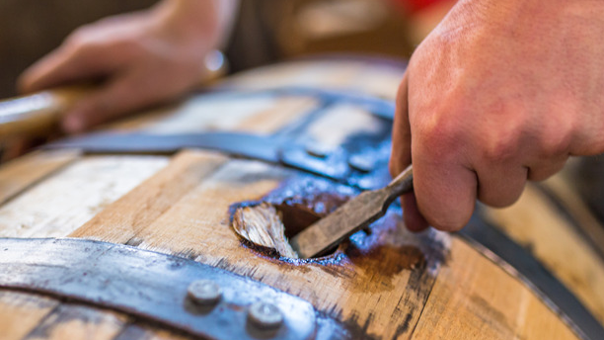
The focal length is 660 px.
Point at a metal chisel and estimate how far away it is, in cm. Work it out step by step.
Pixel: (350, 217)
Edge pixels: (296, 252), (413, 177)
Size in pixels = sqrt((413 - 296)^2 + (252 - 177)^2) = 139 px
Physical size ≈ 7.5 cm
Distance = focal length * physical size / size in pixels = 660 * 7.5 / 139 = 35.6 cm
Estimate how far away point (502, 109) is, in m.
0.32
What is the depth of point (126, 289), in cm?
28.8
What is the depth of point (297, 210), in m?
0.39
